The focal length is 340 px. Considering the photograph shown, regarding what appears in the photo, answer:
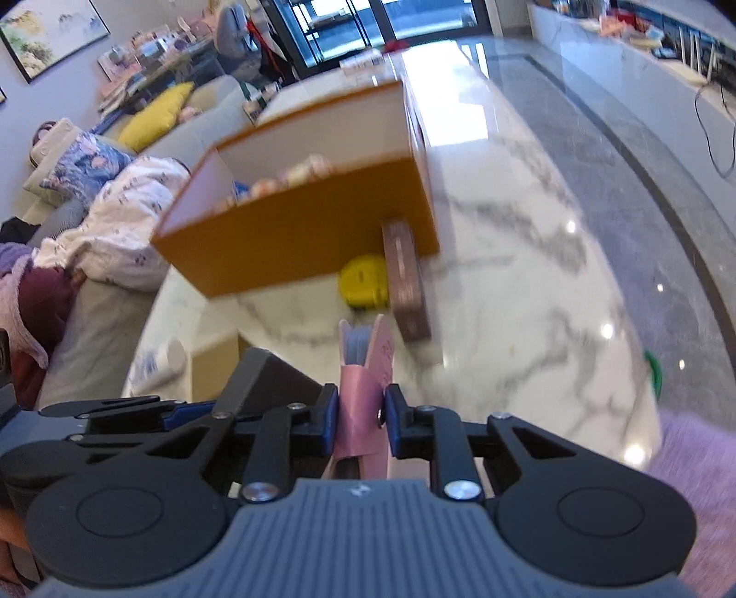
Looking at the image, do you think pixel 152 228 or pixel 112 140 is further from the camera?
pixel 112 140

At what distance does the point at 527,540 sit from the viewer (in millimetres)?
41

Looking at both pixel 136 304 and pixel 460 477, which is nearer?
pixel 460 477

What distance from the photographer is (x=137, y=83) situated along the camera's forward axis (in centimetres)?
138.7

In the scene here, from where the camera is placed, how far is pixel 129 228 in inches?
30.69

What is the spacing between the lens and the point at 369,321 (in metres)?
0.312

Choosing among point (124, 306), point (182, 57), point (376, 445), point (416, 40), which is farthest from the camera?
point (416, 40)

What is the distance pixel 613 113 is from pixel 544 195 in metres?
1.268

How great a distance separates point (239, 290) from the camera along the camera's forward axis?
393 mm

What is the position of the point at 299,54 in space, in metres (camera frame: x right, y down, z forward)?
(-0.523, -2.107, 2.233)

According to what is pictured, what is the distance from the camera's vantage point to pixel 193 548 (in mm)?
39

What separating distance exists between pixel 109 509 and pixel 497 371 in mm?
253

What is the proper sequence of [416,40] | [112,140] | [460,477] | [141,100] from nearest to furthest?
[460,477]
[112,140]
[141,100]
[416,40]

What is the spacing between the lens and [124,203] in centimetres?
78.2

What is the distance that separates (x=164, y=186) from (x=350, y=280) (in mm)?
950

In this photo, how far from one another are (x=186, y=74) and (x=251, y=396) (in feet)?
7.153

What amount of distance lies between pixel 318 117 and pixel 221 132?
3.614ft

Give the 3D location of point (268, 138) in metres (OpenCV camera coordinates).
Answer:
(-0.136, -0.247, 0.437)

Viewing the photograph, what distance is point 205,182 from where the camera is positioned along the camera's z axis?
0.428m

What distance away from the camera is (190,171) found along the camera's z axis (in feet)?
3.456

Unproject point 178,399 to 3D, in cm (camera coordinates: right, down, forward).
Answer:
(-21.0, 10.0, 34.2)

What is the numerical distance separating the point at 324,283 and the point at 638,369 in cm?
30.8

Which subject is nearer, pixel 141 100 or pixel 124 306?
pixel 124 306
